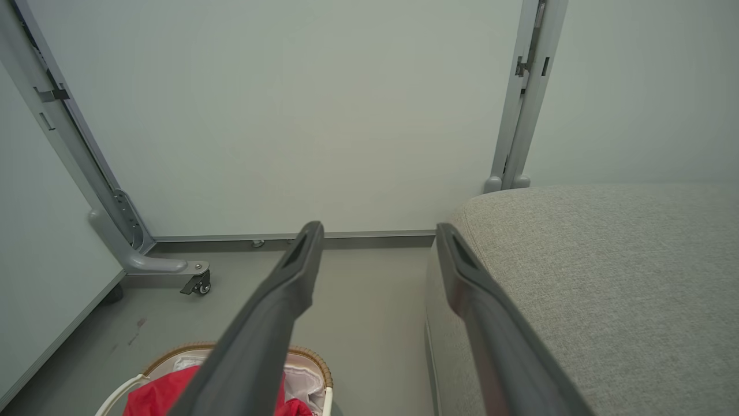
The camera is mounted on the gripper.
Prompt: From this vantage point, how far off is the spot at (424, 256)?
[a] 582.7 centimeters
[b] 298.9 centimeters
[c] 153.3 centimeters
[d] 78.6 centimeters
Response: [d]

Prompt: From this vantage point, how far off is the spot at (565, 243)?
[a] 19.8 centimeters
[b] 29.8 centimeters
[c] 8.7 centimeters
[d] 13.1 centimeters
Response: [b]

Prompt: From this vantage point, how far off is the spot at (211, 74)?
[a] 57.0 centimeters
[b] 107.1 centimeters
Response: [a]

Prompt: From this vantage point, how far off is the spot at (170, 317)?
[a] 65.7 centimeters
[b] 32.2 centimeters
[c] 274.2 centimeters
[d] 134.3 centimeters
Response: [a]

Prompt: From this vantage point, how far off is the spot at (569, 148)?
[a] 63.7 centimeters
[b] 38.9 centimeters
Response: [a]

